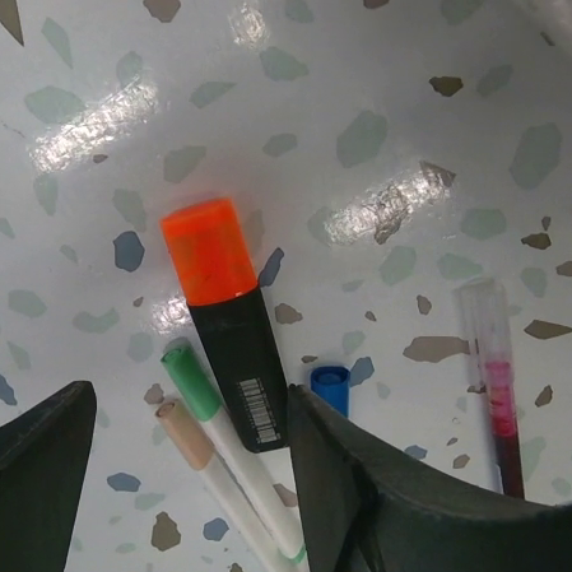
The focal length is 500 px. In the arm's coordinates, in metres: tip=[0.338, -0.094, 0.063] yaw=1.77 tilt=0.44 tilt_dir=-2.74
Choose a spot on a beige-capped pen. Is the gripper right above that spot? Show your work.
Beige-capped pen: at (207, 473)
Spot straight below the gripper: (203, 335)
Error right in the image ≈ 0.001 m
Error up in the image ≈ -0.070 m
Image right, in the arm's axes = (cos(yaw), sin(yaw)) = (cos(1.77), sin(1.77)) = (-0.198, 0.980)
Image up, in the arm's axes = (-sin(yaw), cos(yaw)) = (-0.980, -0.198)
Move = error right · image right + error up · image up = 0.001 · (-0.198, 0.980) + (-0.070) · (-0.980, -0.198) = (0.068, 0.015) m
Target = tip + move = (0.338, -0.094) + (0.068, 0.015) = (0.406, -0.079) m
Distance to move = √(0.068² + 0.015²) = 0.070 m
Lined up (within 0.02 m)? 0.070 ≥ 0.02, so no
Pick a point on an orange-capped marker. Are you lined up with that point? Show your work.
Orange-capped marker: at (218, 324)
Spot straight below the gripper: (203, 335)
Error right in the image ≈ 0.006 m
Error up in the image ≈ 0.005 m
Image right, in the arm's axes = (cos(yaw), sin(yaw)) = (cos(1.77), sin(1.77)) = (-0.198, 0.980)
Image up, in the arm's axes = (-sin(yaw), cos(yaw)) = (-0.980, -0.198)
Move = error right · image right + error up · image up = 0.006 · (-0.198, 0.980) + 0.005 · (-0.980, -0.198) = (-0.006, 0.005) m
Target = tip + move = (0.338, -0.094) + (-0.006, 0.005) = (0.332, -0.089) m
Distance to move = √((-0.006)² + 0.005²) = 0.008 m
Lined up (within 0.02 m)? 0.008 < 0.02, so yes
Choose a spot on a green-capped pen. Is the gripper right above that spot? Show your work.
Green-capped pen: at (214, 427)
Spot straight below the gripper: (203, 335)
Error right in the image ≈ 0.004 m
Error up in the image ≈ -0.047 m
Image right, in the arm's axes = (cos(yaw), sin(yaw)) = (cos(1.77), sin(1.77)) = (-0.198, 0.980)
Image up, in the arm's axes = (-sin(yaw), cos(yaw)) = (-0.980, -0.198)
Move = error right · image right + error up · image up = 0.004 · (-0.198, 0.980) + (-0.047) · (-0.980, -0.198) = (0.045, 0.013) m
Target = tip + move = (0.338, -0.094) + (0.045, 0.013) = (0.383, -0.081) m
Distance to move = √(0.045² + 0.013²) = 0.047 m
Lined up (within 0.02 m)? 0.047 ≥ 0.02, so no
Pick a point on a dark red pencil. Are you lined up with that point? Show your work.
Dark red pencil: at (496, 400)
Spot straight below the gripper: (203, 335)
Error right in the image ≈ 0.115 m
Error up in the image ≈ -0.027 m
Image right, in the arm's axes = (cos(yaw), sin(yaw)) = (cos(1.77), sin(1.77)) = (-0.198, 0.980)
Image up, in the arm's axes = (-sin(yaw), cos(yaw)) = (-0.980, -0.198)
Move = error right · image right + error up · image up = 0.115 · (-0.198, 0.980) + (-0.027) · (-0.980, -0.198) = (0.004, 0.118) m
Target = tip + move = (0.338, -0.094) + (0.004, 0.118) = (0.342, 0.024) m
Distance to move = √(0.004² + 0.118²) = 0.118 m
Lined up (within 0.02 m)? 0.118 ≥ 0.02, so no
